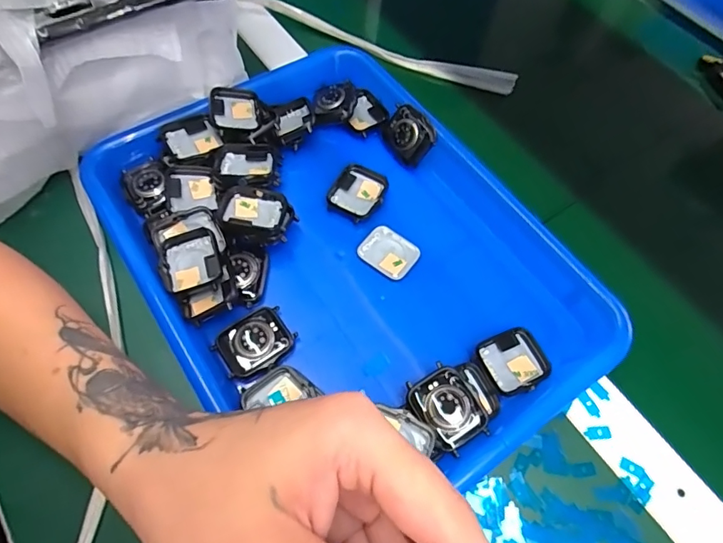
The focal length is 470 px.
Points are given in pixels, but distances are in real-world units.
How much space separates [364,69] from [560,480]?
1.130 feet

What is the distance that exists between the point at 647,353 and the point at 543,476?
34.98 inches

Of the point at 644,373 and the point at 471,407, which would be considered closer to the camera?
the point at 471,407

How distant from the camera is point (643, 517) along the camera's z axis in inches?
10.79

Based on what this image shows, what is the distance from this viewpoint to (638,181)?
3.225 ft

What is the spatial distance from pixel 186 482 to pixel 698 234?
112.7 cm

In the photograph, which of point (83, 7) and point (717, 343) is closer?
point (83, 7)

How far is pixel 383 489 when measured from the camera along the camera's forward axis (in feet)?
0.452

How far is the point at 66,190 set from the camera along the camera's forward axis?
35.5 centimetres

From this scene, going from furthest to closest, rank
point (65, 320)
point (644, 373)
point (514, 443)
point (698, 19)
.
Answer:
point (644, 373) → point (698, 19) → point (514, 443) → point (65, 320)

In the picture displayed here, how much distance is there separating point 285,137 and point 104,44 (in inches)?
5.03

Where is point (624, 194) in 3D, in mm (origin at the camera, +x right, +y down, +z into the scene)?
(565, -164, 1007)

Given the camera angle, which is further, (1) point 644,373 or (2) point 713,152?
(1) point 644,373

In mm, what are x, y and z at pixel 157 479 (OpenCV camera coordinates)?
(-66, 68, 152)

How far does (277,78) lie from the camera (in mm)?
394

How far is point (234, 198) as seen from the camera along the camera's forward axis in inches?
12.99

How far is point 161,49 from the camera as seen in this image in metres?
0.295

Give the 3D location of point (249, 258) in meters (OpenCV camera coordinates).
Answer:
(-0.078, -0.009, 0.326)

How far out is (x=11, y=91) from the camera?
27.8cm

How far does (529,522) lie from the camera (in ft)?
0.884

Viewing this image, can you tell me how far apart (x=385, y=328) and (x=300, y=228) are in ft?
0.316

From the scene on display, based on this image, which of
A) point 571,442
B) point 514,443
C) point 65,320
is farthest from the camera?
point 571,442

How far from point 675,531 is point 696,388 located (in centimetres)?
83.1
